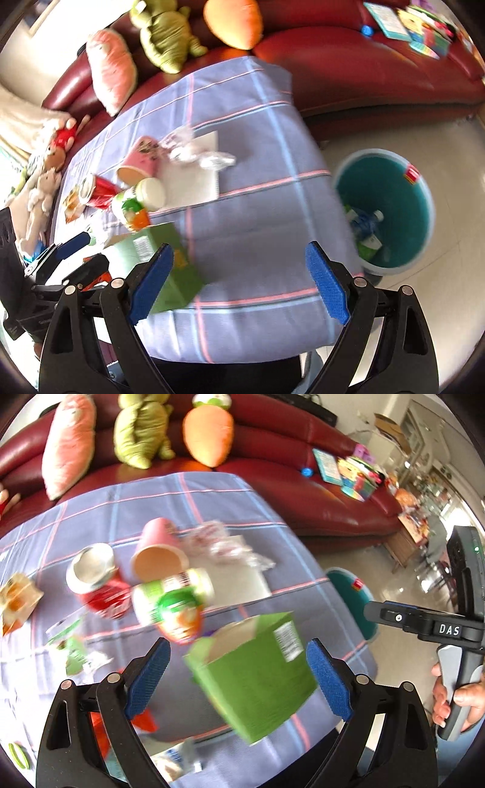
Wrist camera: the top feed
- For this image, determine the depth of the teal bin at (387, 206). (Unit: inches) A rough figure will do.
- 14 inches or so.
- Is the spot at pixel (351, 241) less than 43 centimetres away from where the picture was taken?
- yes
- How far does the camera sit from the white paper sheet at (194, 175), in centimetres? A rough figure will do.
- 30 centimetres.
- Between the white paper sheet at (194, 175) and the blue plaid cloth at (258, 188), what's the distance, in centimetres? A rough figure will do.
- approx 11 centimetres
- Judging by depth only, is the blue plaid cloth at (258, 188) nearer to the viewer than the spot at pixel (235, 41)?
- yes
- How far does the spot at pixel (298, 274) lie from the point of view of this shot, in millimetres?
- That's 199 millimetres.
